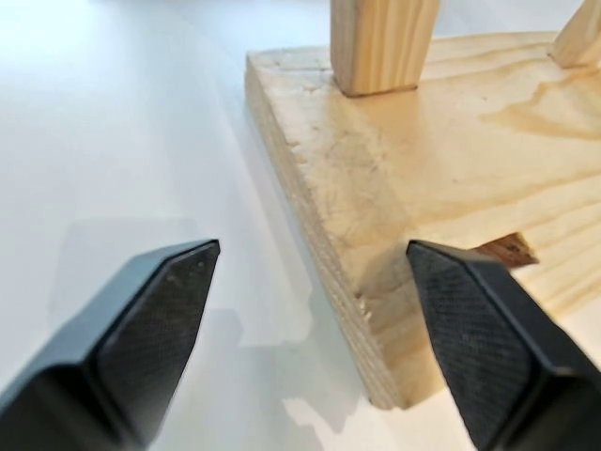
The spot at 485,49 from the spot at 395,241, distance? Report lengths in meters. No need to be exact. Roughly 0.14 m.
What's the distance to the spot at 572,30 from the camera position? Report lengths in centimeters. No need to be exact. Roughly 16 cm.
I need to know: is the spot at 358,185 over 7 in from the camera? No.
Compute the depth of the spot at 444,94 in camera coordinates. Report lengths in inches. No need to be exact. Roughly 6 in.
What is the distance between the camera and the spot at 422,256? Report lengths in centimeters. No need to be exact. Roughly 9 cm.
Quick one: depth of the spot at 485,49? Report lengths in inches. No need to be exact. Roughly 6 in.
